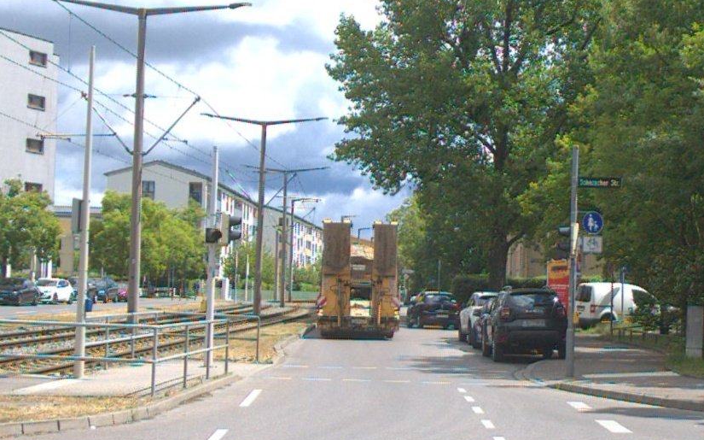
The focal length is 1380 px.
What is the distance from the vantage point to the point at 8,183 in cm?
7839

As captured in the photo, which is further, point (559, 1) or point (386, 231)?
point (559, 1)

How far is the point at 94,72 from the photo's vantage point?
2262 centimetres

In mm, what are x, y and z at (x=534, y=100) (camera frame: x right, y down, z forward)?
(8297, -5149, 62271)

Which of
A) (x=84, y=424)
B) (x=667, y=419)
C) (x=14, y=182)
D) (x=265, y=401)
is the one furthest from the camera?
(x=14, y=182)

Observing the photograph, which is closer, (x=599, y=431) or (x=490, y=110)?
(x=599, y=431)

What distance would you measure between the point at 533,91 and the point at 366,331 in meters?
22.5

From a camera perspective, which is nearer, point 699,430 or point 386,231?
point 699,430

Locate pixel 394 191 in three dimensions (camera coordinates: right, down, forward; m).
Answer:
(2.08, -1.29, 66.46)

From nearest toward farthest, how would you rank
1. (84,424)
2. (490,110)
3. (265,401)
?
(84,424)
(265,401)
(490,110)

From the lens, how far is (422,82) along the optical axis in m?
64.1

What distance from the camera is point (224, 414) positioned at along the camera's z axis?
17.0 m

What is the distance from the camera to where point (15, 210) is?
77.3m

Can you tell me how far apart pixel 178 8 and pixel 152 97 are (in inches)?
107

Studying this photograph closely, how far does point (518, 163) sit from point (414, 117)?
5218 millimetres

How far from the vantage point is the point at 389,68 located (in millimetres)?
68157

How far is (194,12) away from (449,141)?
29987 mm

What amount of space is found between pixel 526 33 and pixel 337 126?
10.9 meters

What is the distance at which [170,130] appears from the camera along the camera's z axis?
43095 millimetres

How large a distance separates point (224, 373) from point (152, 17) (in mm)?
21134

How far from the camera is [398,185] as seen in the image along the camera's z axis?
65346 mm

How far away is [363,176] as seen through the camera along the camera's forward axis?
221ft

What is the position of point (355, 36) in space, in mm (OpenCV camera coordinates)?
(203, -8357, 66366)
